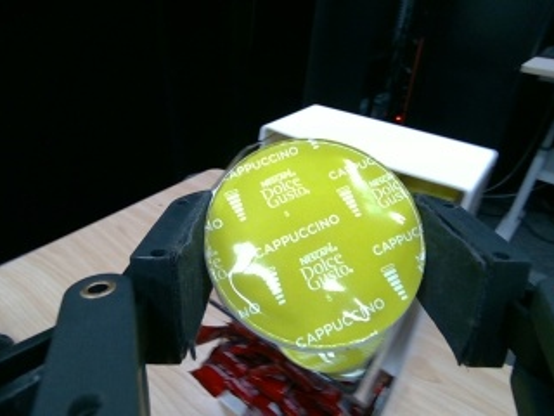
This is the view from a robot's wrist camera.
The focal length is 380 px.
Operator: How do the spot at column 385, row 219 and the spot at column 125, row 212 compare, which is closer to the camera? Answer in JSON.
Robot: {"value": "spot at column 385, row 219"}
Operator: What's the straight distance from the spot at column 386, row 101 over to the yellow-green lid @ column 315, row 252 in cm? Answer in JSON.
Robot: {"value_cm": 193.1}
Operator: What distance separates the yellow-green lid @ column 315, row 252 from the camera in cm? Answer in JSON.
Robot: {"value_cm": 7.9}
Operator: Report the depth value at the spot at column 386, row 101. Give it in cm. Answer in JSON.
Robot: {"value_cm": 185.4}
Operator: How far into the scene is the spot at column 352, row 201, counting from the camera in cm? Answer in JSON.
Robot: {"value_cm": 8.3}
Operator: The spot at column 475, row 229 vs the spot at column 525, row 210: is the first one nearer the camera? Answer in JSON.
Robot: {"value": true}
